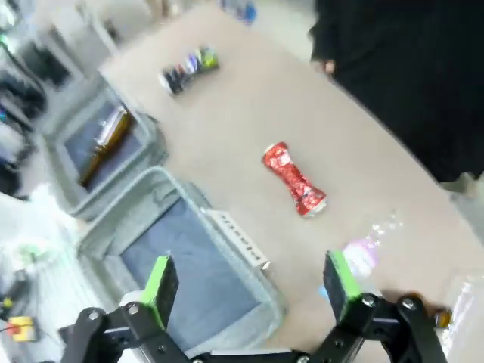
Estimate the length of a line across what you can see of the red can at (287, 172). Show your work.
True span ≈ 12.8 cm
Endpoints: (268, 148), (319, 212)
Span in pixels = √((319 − 268)² + (212 − 148)²) = 82 px
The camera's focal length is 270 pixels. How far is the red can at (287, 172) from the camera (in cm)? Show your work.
Depth = focal length × true span ÷ span in pixels = 270 × 12.8 ÷ 82 = 42.1 cm
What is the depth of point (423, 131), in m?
0.44
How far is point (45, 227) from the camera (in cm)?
65.0
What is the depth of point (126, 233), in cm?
45.6
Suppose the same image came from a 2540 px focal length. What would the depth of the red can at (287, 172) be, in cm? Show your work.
Depth = focal length × true span ÷ span in pixels = 2540 × 12.8 ÷ 82 = 396.5 cm
